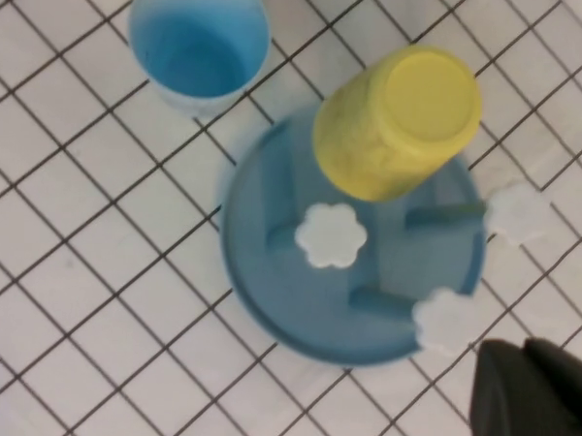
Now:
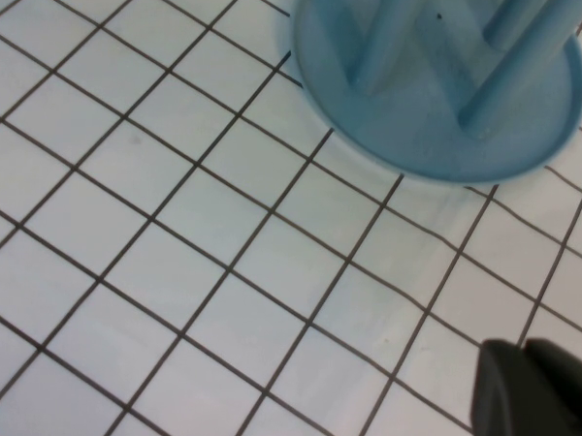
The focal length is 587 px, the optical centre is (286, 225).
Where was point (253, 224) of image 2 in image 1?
[148, 355]
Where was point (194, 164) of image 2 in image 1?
[113, 294]
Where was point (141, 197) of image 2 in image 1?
[62, 315]
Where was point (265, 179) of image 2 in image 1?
[168, 319]
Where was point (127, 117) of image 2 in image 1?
[67, 242]
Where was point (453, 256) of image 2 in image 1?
[298, 414]
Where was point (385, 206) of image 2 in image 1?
[260, 361]
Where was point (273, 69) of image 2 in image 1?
[205, 217]
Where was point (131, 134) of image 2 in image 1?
[67, 257]
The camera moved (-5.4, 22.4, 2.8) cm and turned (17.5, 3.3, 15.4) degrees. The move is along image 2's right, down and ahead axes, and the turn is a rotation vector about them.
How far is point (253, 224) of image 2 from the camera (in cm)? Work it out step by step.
Match in image 1: (148, 355)
Lens distortion: small
Corrected for the turn = (148, 355) rotated by (-17.5, -3.3, -15.4) degrees = (163, 610)
Shift in y = 610 - 224 = 386 px
Pixels from centre = 610 - 225 = 385 px
Depth = (focal length × move down - pixels from centre × move ahead) / shift = (587 × 22.4 - 385 × 2.8) / 386 = (13148.8 - 1078) / 386 = 12070.8 / 386 = 31.3 cm
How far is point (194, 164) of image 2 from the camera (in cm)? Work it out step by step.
Match in image 1: (113, 294)
Lens distortion: small
Corrected for the turn = (113, 294) rotated by (-17.5, -3.3, -15.4) degrees = (110, 546)
Shift in y = 546 - 164 = 382 px
Pixels from centre = 546 - 225 = 321 px
Depth = (focal length × move down - pixels from centre × move ahead) / shift = (587 × 22.4 - 321 × 2.8) / 382 = (13148.8 - 898.8) / 382 = 12250 / 382 = 32.1 cm
